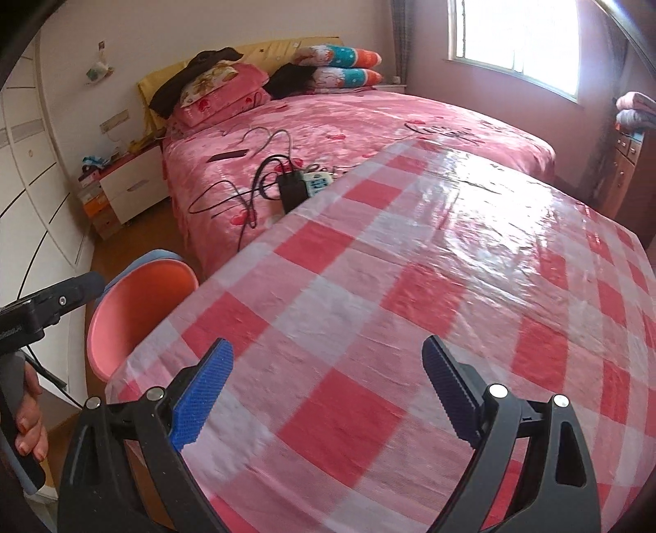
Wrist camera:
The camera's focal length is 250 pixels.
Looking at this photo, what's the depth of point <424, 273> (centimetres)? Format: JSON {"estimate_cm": 20.0}
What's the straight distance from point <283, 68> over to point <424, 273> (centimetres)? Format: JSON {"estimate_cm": 228.9}
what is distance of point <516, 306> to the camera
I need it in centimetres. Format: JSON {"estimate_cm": 16.8}
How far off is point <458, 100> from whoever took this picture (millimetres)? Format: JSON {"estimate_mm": 1950}
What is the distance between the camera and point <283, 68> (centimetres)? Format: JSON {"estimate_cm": 161.4}
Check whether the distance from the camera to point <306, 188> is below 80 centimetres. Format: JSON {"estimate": true}
